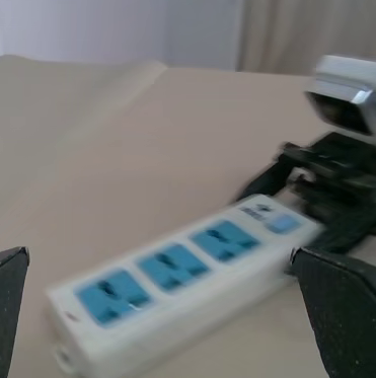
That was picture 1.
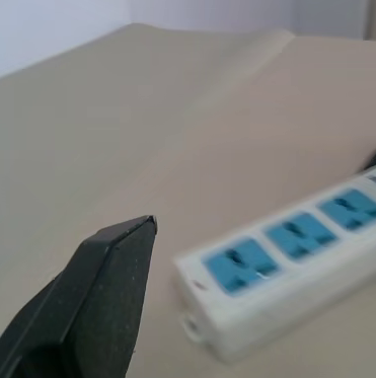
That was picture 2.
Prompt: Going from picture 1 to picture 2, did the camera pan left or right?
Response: Left.

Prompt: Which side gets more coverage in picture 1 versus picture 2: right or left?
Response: Right.

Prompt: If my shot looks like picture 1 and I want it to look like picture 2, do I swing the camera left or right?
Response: Left.

